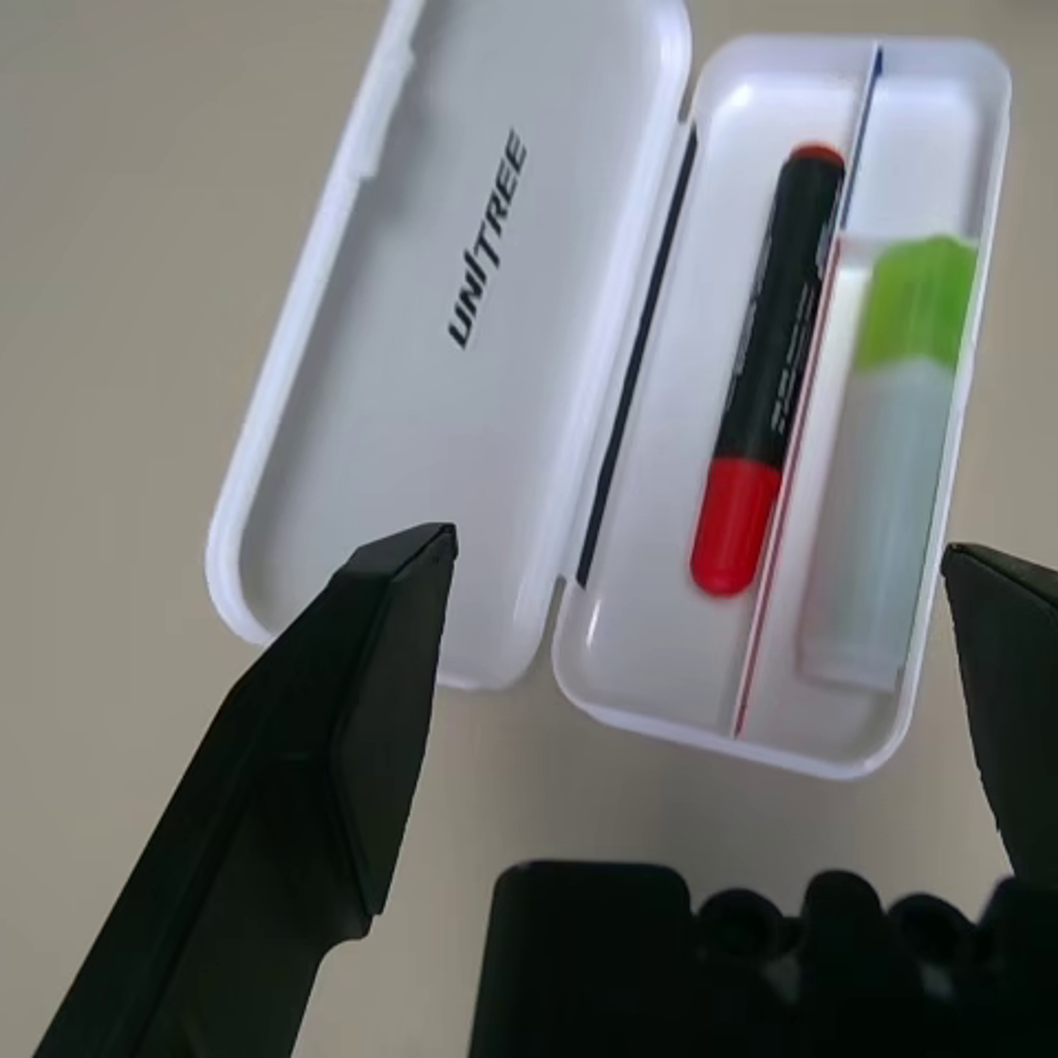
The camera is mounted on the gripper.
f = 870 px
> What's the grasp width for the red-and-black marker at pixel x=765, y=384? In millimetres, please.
Approximately 17mm.
